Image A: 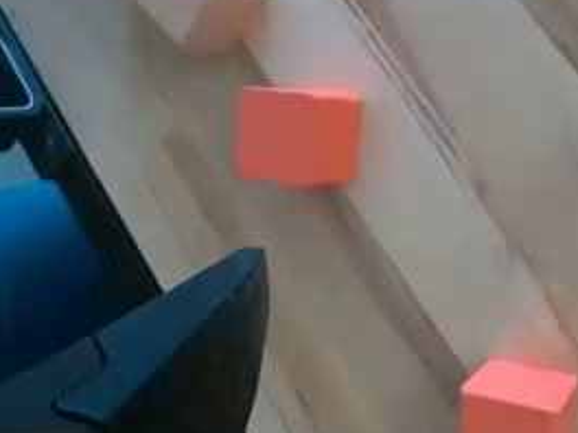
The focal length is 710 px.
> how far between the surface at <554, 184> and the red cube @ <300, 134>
81 mm
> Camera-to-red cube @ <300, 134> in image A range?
228 mm
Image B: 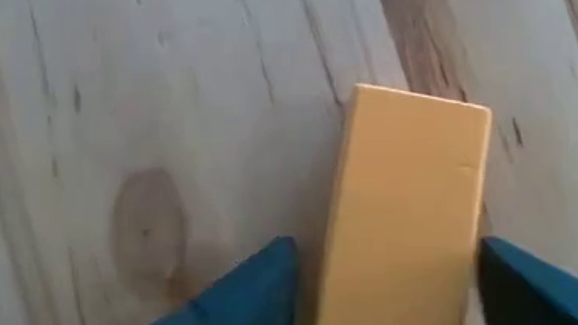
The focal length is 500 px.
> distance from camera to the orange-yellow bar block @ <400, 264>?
96 mm
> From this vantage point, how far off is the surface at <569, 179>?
112 mm
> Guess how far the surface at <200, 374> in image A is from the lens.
82 mm
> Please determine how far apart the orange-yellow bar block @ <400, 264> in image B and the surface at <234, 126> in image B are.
48 mm
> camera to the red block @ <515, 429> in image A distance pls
195 mm
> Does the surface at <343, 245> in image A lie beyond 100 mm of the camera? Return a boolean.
true
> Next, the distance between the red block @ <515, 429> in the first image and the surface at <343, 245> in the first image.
88 mm
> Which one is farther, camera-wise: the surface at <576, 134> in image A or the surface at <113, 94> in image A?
the surface at <113, 94> in image A
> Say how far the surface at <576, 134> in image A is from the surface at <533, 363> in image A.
74 mm
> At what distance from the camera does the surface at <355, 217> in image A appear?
250 mm
